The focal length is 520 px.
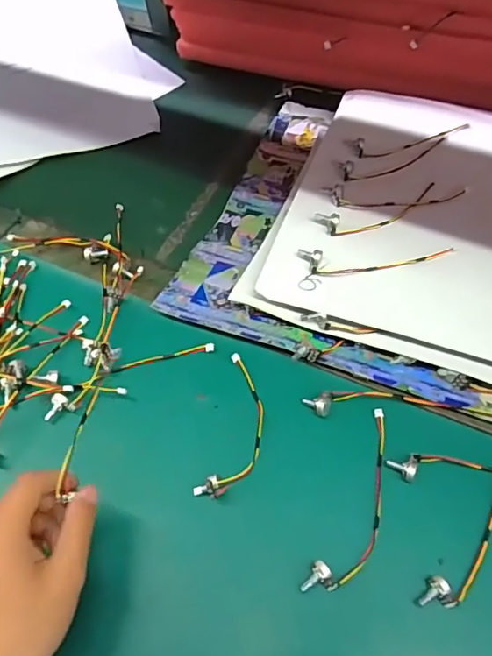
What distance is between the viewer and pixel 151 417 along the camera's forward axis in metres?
0.48

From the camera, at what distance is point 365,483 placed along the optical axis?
443mm

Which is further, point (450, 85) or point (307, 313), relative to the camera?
point (450, 85)

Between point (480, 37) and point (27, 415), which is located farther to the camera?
point (480, 37)

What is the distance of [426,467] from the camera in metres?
0.44

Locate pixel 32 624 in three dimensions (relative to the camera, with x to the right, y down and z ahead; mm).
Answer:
(-128, 178, 339)

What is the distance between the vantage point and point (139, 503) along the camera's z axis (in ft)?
1.48

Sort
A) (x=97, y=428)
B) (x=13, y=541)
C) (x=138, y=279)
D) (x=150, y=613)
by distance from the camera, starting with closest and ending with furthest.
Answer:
(x=13, y=541)
(x=150, y=613)
(x=97, y=428)
(x=138, y=279)

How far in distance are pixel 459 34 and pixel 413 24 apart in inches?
2.26

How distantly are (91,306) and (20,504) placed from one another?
24.1cm

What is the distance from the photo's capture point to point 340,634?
0.40 metres

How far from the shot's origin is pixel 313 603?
409 mm

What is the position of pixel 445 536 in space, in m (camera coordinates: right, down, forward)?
(0.159, 0.164, 0.419)

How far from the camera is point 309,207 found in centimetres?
55.7

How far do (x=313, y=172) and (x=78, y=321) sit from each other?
30.2 cm

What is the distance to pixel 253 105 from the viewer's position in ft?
2.41

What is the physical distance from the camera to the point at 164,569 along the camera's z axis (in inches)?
17.07

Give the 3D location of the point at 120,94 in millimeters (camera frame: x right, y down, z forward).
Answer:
(-189, -355, 782)

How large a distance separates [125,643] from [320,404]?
23.3cm

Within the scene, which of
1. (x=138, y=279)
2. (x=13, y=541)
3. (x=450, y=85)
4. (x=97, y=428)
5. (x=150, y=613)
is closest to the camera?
(x=13, y=541)

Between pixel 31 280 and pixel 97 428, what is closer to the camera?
pixel 97 428

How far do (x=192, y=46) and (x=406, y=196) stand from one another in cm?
43.2

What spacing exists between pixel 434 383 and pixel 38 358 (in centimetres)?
37.7
